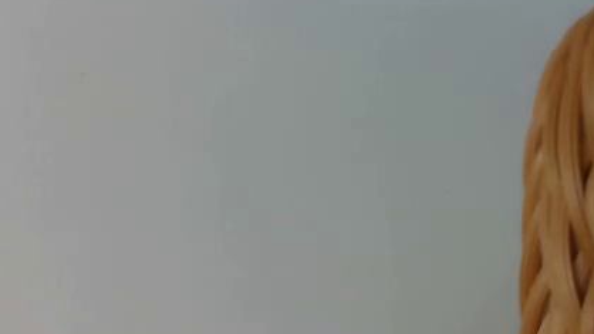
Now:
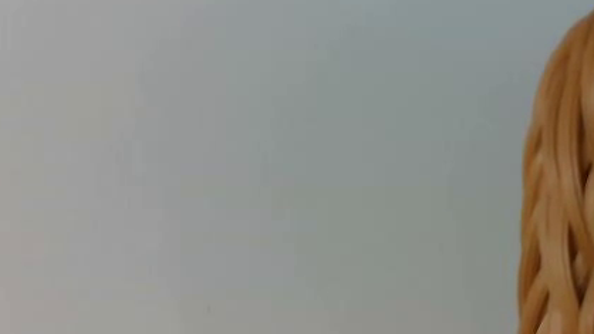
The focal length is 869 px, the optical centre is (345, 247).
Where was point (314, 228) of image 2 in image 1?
out of view
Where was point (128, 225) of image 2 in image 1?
out of view
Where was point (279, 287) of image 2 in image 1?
[167, 52]
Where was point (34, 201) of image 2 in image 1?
out of view
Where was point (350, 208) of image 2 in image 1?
out of view
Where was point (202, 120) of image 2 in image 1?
out of view
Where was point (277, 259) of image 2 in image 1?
[164, 19]
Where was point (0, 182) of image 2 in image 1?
out of view
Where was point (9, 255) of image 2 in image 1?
out of view
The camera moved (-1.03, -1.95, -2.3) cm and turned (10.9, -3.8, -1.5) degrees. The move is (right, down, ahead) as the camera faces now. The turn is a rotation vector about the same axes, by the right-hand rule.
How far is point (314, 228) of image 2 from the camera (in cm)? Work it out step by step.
In image 1: out of view, so can't triangulate
Depth by eye ≈ 26.8 cm
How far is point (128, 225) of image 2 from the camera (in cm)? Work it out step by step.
In image 1: out of view, so can't triangulate
Depth by eye ≈ 24.7 cm
